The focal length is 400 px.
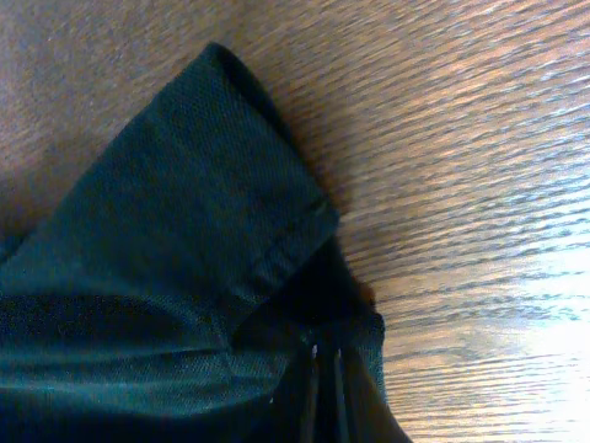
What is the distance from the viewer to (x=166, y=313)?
5.46 inches

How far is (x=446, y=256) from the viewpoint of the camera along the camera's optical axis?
10.0 centimetres

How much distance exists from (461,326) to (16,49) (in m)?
0.16

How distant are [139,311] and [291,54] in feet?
0.33

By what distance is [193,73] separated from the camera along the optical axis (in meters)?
0.11

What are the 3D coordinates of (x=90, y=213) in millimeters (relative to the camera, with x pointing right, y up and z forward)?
(-69, 3, 140)

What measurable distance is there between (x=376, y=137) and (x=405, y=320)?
0.05 meters

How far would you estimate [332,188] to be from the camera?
0.11 m

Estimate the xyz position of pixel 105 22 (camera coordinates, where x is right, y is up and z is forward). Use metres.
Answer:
(-0.055, 0.058, 0.120)

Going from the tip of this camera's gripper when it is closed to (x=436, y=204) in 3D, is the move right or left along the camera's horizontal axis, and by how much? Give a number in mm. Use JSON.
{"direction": "right", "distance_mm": 28}

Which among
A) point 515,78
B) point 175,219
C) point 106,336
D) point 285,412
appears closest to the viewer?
point 285,412

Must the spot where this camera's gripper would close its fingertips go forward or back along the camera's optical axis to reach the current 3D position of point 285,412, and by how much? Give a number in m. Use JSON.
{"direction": "back", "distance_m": 0.032}

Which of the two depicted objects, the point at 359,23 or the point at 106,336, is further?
the point at 106,336

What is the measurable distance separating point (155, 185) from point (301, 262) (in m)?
0.05

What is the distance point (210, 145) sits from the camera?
4.54 inches

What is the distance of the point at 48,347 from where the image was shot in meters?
0.16

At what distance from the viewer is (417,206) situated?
0.327ft

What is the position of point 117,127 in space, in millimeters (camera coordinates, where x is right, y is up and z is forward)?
(-55, 30, 129)

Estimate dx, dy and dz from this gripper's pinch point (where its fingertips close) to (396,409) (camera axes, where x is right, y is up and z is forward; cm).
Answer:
(2.4, -2.3, 2.5)

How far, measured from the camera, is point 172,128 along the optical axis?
11.8cm

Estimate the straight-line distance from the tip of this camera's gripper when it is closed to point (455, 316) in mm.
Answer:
38

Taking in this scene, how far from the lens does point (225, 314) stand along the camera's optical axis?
12.9 centimetres

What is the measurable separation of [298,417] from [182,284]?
0.272 ft

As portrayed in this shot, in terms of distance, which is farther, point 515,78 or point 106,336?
point 106,336

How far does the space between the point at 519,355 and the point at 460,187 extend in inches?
1.87

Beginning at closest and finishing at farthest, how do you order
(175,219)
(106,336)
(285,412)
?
(285,412)
(175,219)
(106,336)
